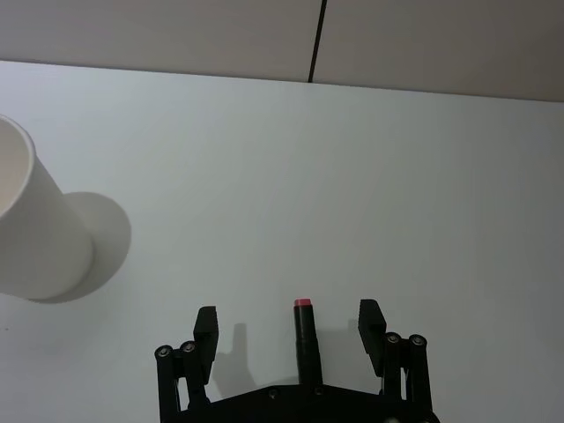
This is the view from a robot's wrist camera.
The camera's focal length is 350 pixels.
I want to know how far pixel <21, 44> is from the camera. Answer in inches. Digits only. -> 15.7
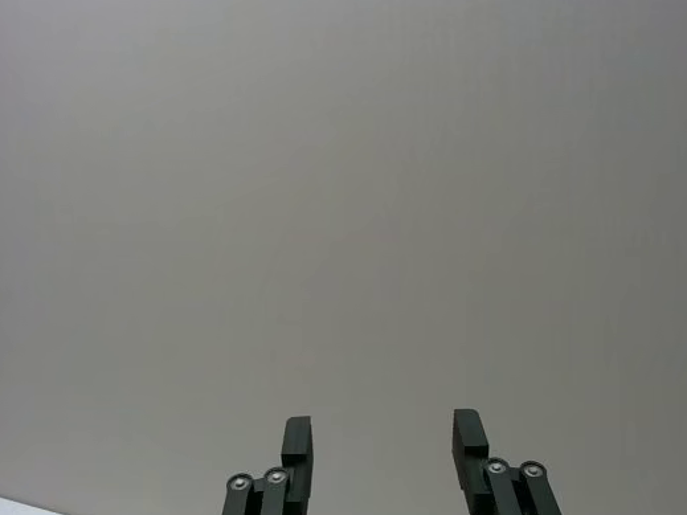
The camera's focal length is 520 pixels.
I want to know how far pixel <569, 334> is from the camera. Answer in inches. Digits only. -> 12.9
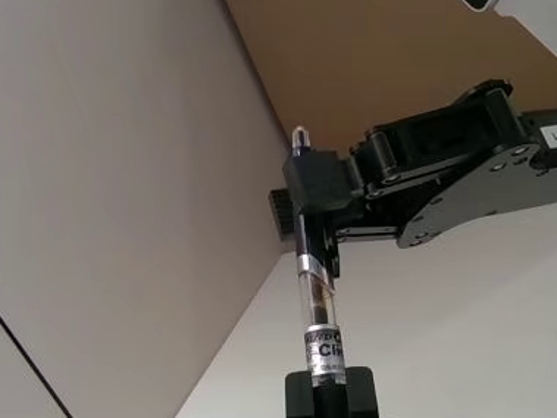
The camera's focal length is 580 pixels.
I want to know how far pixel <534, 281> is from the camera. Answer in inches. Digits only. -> 22.1
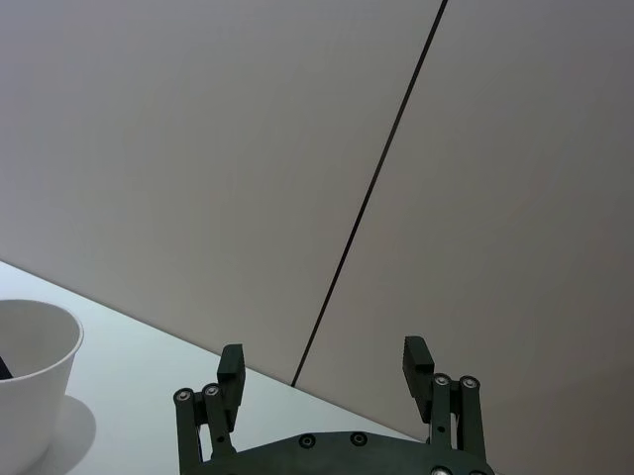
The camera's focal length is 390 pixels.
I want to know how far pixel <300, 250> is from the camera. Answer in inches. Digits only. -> 19.6
